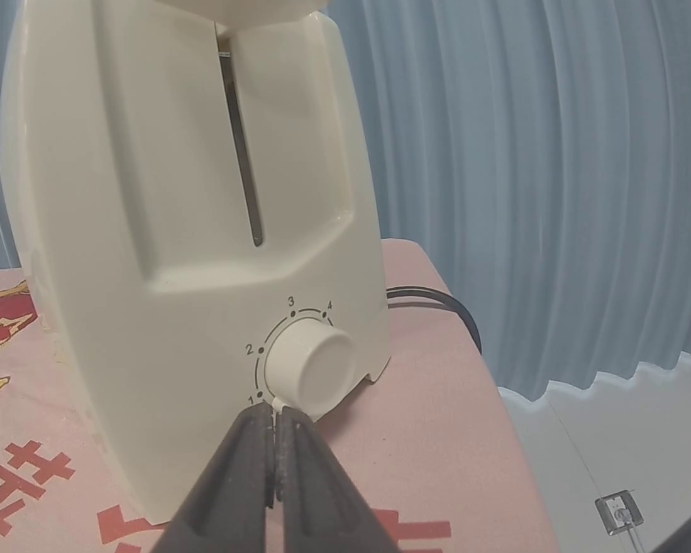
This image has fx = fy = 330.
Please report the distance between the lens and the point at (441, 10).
I'd estimate 26.6 in.
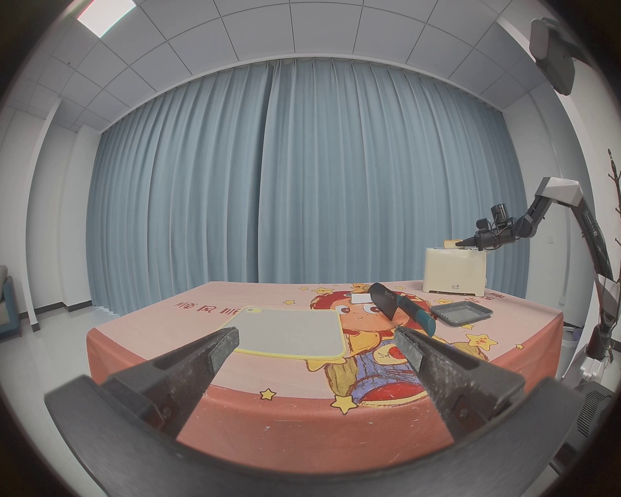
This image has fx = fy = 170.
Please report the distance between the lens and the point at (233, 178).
I'd estimate 47.4 in.
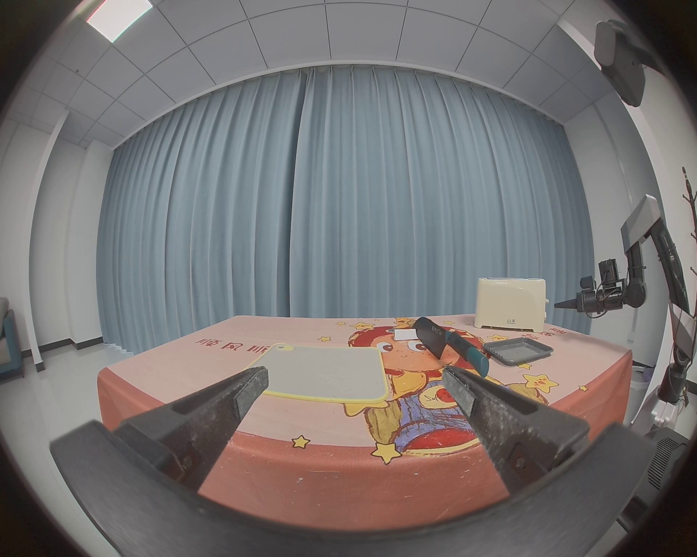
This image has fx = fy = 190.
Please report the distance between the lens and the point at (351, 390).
I'd estimate 10.4 in.
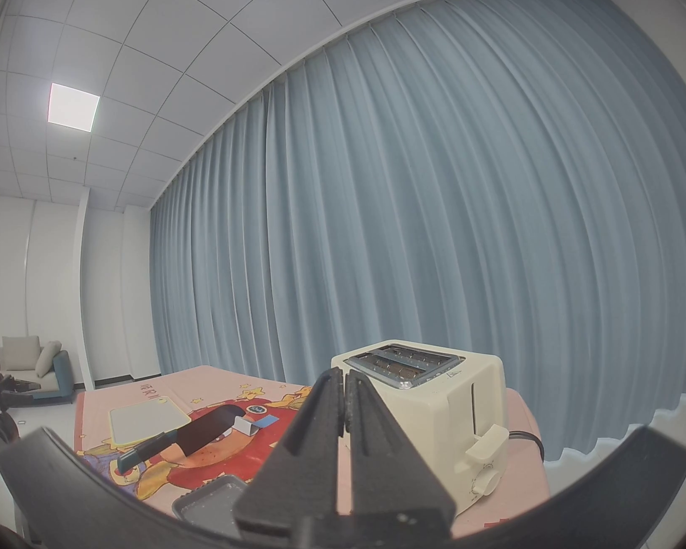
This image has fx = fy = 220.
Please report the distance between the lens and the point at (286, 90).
I'd estimate 52.5 in.
